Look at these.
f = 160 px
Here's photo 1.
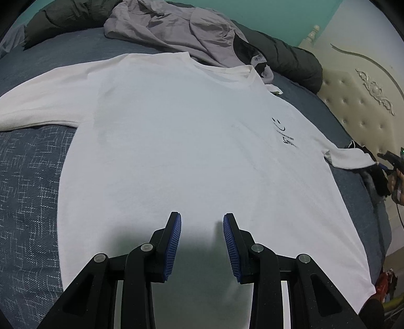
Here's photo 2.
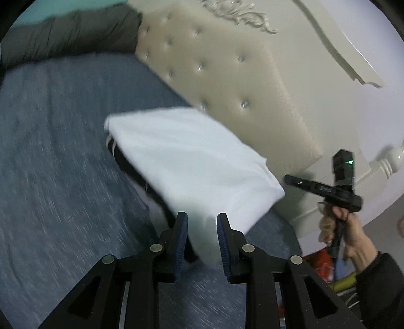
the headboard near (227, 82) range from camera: 428 millimeters.
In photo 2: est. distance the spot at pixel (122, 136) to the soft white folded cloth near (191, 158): 124 millimeters.
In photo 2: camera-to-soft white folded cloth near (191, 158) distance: 242 millimeters.
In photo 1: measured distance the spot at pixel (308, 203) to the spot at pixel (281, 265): 188 millimeters.
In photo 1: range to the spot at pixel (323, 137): 419 millimeters.
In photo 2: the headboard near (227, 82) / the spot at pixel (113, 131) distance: 340 millimeters.
